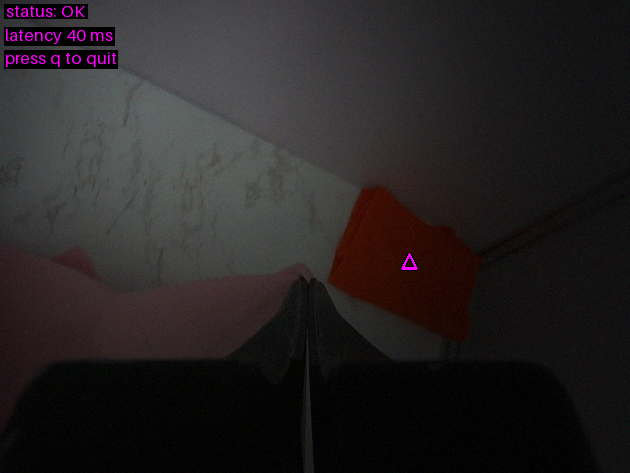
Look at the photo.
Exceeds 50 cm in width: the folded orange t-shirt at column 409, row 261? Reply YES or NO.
NO

